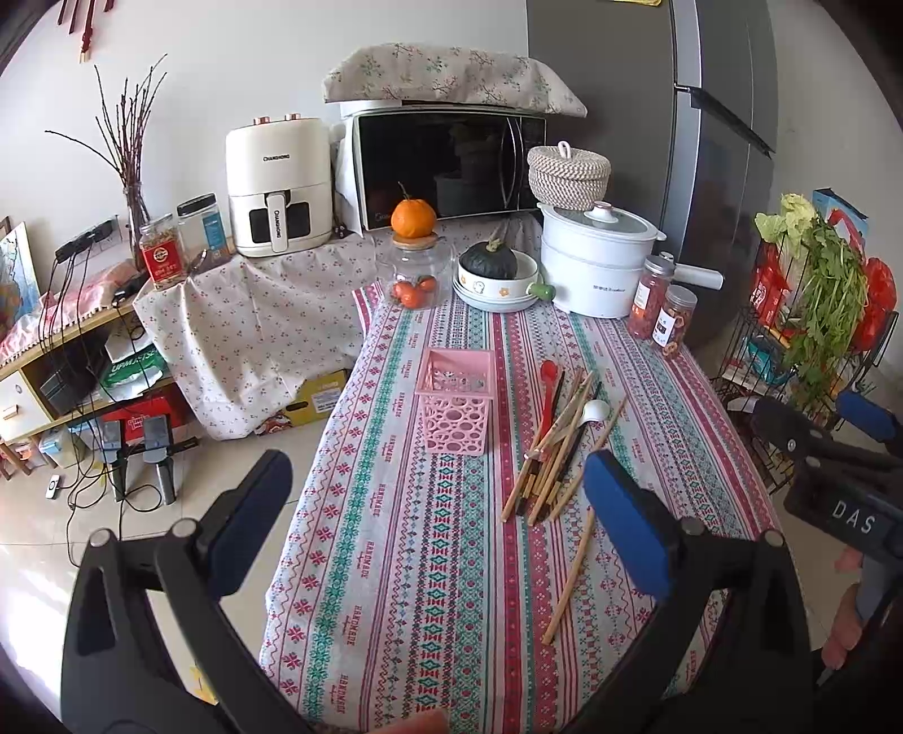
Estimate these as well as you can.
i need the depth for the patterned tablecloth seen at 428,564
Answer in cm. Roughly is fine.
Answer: About 28cm from the camera.
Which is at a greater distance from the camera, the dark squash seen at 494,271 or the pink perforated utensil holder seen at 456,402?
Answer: It would be the dark squash.
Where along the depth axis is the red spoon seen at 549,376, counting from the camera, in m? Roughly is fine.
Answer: The red spoon seen at 549,376 sits about 0.48m away.
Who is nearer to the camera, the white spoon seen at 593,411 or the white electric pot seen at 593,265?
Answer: Should be the white spoon.
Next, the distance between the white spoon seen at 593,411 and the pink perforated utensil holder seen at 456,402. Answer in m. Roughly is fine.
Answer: Looks like 0.20m.
